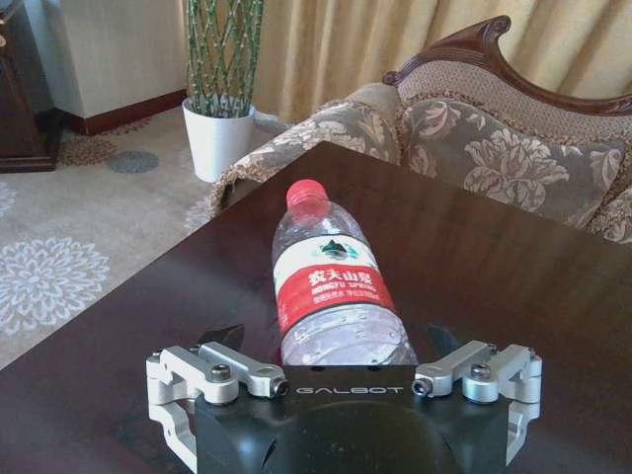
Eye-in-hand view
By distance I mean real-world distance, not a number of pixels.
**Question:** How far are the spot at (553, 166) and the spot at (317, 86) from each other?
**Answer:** 138.4 centimeters.

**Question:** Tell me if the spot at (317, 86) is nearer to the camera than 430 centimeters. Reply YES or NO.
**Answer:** YES.

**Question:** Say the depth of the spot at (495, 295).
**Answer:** 30.8 centimeters.

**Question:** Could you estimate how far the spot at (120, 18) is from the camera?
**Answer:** 200.5 centimeters.

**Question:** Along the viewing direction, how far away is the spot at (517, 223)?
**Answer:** 39.8 centimeters.

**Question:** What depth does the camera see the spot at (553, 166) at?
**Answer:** 119.4 centimeters.

